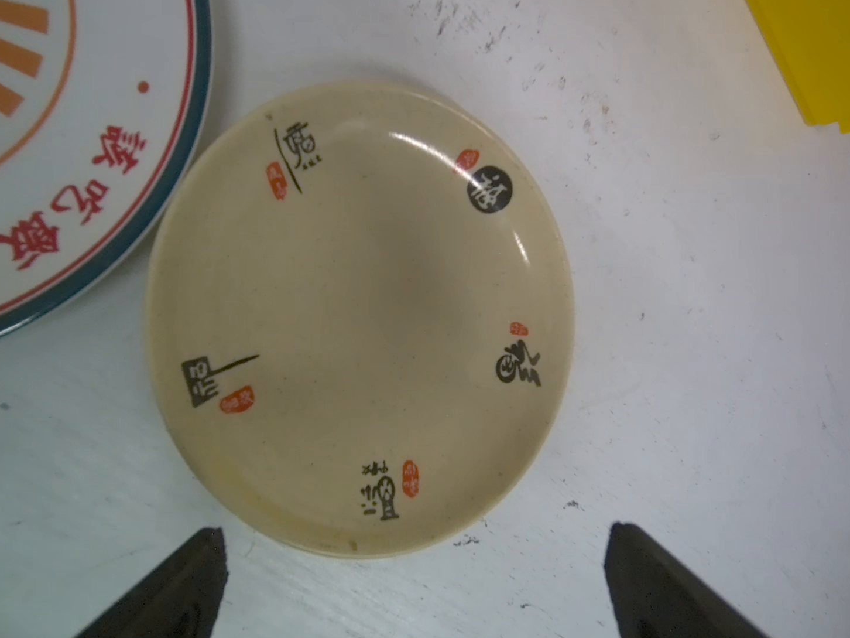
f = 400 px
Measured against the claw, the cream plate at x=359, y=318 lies left.
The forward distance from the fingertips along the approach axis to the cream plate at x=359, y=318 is 70 millimeters.
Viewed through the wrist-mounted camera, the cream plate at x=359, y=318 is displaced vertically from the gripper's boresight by 24 millimeters up.
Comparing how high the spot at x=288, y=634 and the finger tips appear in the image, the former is lower.
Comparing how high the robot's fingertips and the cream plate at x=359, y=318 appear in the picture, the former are lower.
